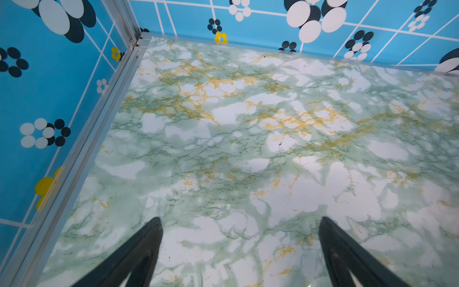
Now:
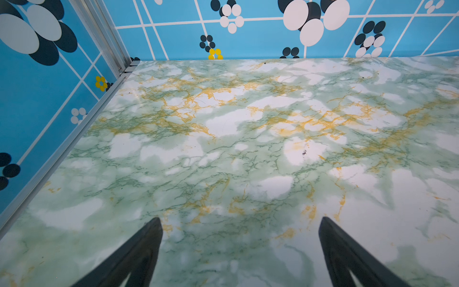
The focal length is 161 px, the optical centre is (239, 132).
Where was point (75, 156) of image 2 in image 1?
[117, 128]
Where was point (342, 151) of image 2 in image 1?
[306, 145]
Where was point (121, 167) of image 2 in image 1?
[152, 140]
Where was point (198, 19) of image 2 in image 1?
[208, 3]
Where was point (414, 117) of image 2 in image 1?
[363, 125]
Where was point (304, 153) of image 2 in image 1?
[280, 144]
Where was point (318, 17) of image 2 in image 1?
[318, 19]
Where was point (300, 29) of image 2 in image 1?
[300, 27]
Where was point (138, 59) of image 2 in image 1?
[147, 31]
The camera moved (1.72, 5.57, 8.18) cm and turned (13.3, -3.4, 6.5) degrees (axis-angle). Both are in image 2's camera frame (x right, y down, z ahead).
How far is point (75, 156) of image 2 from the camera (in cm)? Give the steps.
Match in image 1: (117, 128)
Lens distortion: small
With the camera's turn undone = (117, 128) rotated by (-13.3, 3.4, -6.5) degrees = (130, 178)
Parallax in x = 130 − 75 = 55 px
Pixels from centre = 130 − 239 = -109 px
Depth = (focal length × move right − pixels from centre × move ahead) ÷ parallax = (161 × 1.72 − (-109) × 8.18) ÷ 55 = (276.92 − (-891.62)) ÷ 55 = 1168.54 ÷ 55 = 21.2 cm
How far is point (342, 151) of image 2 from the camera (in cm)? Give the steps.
Match in image 1: (306, 145)
Lens distortion: small
With the camera's turn undone = (306, 145) rotated by (-13.3, 3.4, -6.5) degrees = (324, 176)
Parallax in y = 176 − 151 = 25 px
Pixels from centre = 176 − 132 = 44 px
Depth = (focal length × move down − pixels from centre × move ahead) ÷ parallax = (161 × 5.57 − 44 × 8.18) ÷ 25 = (896.77 − 359.92) ÷ 25 = 536.85 ÷ 25 = 21.5 cm
